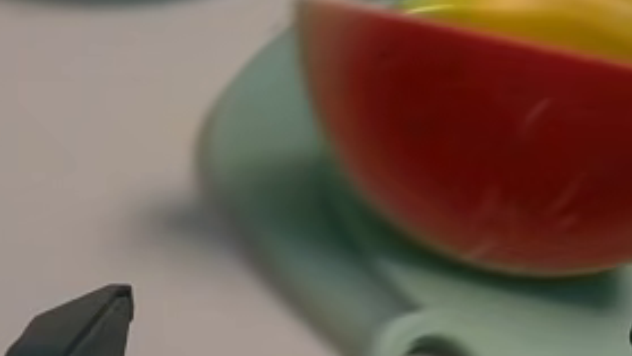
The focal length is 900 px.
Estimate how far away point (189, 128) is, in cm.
27.5
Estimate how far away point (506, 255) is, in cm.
23.8
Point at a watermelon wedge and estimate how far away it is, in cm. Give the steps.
Location: (522, 157)
Edges: (516, 272), (562, 50)
Span in pixels = sqrt((562 - 516)^2 + (272 - 50)^2) = 227 px
Physical span: about 6.0 cm
Depth = focal length * physical span / span in pixels = 900 * 6.0 / 227 = 23.8 cm
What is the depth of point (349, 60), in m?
0.21
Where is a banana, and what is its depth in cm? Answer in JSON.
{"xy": [571, 7], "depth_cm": 30.3}
